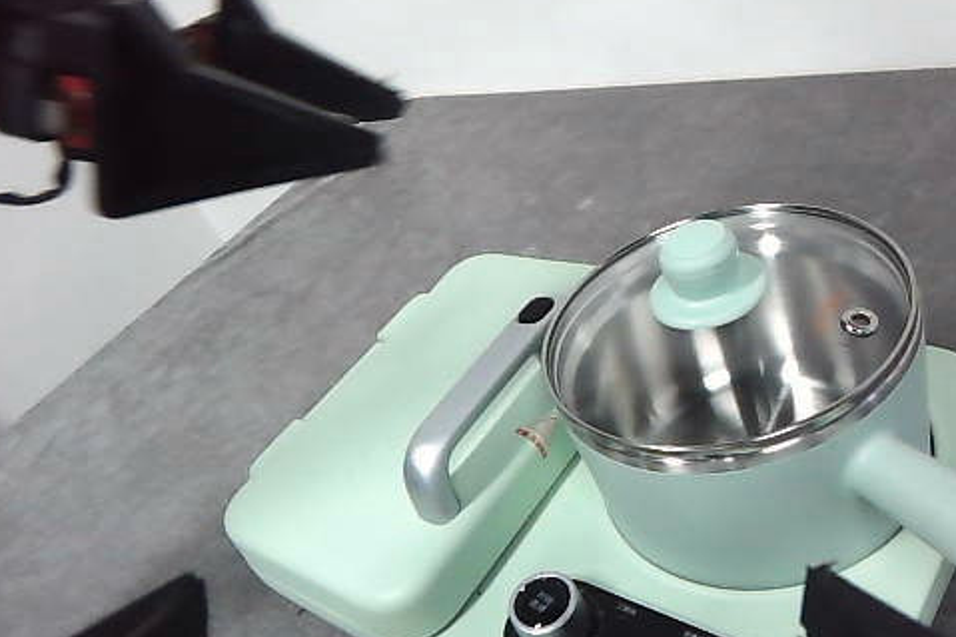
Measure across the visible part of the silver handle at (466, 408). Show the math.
True span ≈ 10.6 cm
Edge pixels: (418, 512), (505, 328)
Apparent span = √((505 - 418)² + (512 - 328)²) = 204 px
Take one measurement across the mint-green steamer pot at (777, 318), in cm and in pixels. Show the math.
True span ≈ 13.7 cm
Edge pixels: (650, 560), (925, 382)
Apparent span = √((925 - 650)² + (560 - 382)²) = 328 px
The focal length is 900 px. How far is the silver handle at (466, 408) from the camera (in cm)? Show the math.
Distance from the camera = focal length · true span / apparent span = 900 · 10.6 / 204 = 46.8 cm
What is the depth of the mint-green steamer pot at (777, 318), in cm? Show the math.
Distance from the camera = focal length · true span / apparent span = 900 · 13.7 / 328 = 37.6 cm
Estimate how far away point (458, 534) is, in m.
0.43
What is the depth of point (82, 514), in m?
0.72
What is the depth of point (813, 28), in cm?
77.4
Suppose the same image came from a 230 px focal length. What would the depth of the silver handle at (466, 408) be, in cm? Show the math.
Distance from the camera = focal length · true span / apparent span = 230 · 10.6 / 204 = 12.0 cm
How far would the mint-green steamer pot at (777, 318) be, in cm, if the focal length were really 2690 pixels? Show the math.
Distance from the camera = focal length · true span / apparent span = 2690 · 13.7 / 328 = 112.4 cm
